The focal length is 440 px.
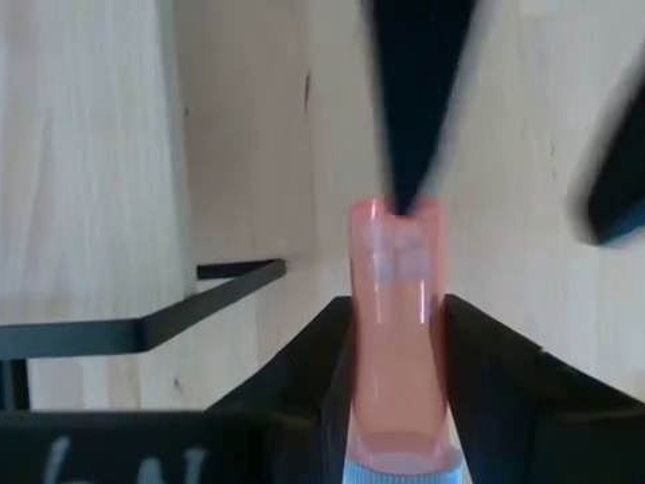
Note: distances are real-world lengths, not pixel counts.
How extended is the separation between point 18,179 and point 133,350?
0.095m

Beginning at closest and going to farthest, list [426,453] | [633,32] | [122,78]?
1. [426,453]
2. [122,78]
3. [633,32]

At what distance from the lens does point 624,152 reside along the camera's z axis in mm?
64

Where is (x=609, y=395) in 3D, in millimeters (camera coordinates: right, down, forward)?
(39, 21, 56)

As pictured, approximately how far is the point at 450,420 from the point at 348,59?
0.849 feet

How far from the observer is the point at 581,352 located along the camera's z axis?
27.8 cm

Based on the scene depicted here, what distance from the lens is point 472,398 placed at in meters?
0.073

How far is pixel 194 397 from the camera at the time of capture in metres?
0.326

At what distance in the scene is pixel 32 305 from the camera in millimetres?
174

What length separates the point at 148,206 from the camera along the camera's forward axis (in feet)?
0.539

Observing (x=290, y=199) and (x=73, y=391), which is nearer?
(x=290, y=199)

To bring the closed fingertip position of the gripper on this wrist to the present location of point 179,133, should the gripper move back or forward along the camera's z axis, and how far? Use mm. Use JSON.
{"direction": "forward", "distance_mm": 63}

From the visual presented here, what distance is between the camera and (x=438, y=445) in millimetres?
90

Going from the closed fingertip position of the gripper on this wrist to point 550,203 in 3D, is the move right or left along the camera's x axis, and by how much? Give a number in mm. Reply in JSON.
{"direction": "right", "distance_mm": 133}

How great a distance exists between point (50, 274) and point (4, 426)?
159 mm

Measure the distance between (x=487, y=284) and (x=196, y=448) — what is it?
0.918 ft

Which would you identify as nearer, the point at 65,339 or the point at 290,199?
the point at 65,339

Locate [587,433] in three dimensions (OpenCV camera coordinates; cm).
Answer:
(2.8, 2.0, 4.4)

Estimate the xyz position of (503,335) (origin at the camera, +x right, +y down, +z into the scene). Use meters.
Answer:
(0.033, 0.017, 0.077)

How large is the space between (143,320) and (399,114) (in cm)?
10.9

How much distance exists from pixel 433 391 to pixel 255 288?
0.550 feet

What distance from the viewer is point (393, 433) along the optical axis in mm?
92

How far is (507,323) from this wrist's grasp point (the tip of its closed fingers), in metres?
0.211

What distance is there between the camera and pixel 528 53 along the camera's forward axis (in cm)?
27.4

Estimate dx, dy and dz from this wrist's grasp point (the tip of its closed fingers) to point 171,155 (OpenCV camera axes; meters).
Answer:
(-0.073, -0.050, 0.056)

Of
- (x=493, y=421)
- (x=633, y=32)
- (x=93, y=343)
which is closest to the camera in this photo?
(x=493, y=421)

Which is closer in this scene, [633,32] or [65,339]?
[65,339]
